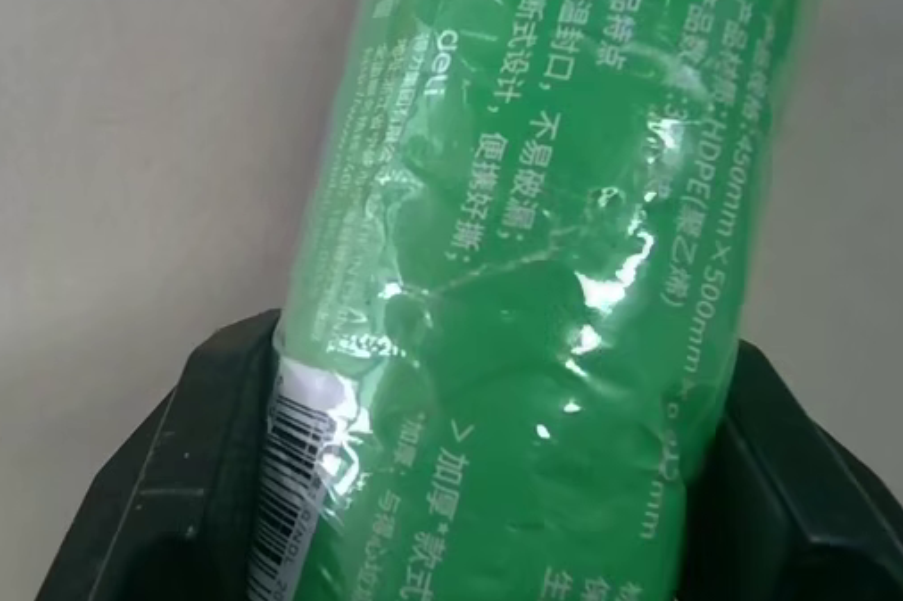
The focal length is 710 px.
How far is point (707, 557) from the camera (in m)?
0.07
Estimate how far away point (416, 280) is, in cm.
6.6
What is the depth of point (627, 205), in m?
0.06
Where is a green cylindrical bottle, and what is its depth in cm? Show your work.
Position in the image: (509, 339)
Edges: (307, 225), (738, 324)
Size in pixels = √((738 - 307)² + (324 - 225)²) = 442 px
Real size ≈ 4.3 cm
Depth = focal length · real size / size in pixels = 710 · 4.3 / 442 = 6.9 cm
